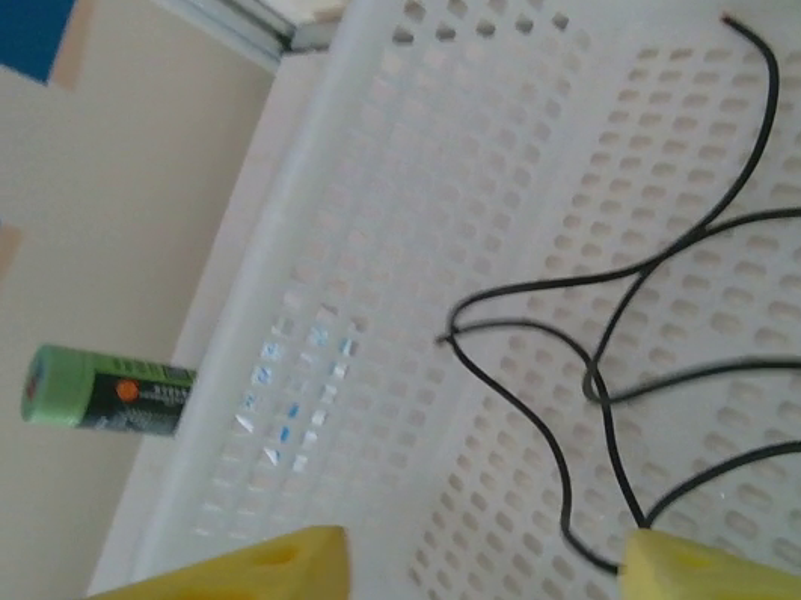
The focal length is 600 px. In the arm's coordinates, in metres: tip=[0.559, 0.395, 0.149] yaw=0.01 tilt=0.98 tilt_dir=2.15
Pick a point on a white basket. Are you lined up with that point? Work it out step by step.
White basket: at (545, 128)
Going straight down, the gripper lands at: (726, 546)
Gap right in the picture ≈ -0.051 m
Gap up in the picture ≈ 0.168 m
Picture right, in the arm's axes = (cos(yaw), sin(yaw)) = (cos(0.01), sin(0.01)) = (1.000, 0.010)
Picture up, in the arm's axes = (-sin(yaw), cos(yaw)) = (-0.010, 1.000)
Move = gap right · picture right + gap up · picture up = -0.051 · (1.000, 0.010) + 0.168 · (-0.010, 1.000) = (-0.053, 0.167) m
Target = tip + move = (0.559, 0.395) + (-0.053, 0.167) = (0.506, 0.562) m
Length of the move = √((-0.053)² + 0.167²) = 0.175 m
Lined up (within 0.02 m)? 0.175 ≥ 0.02, so no
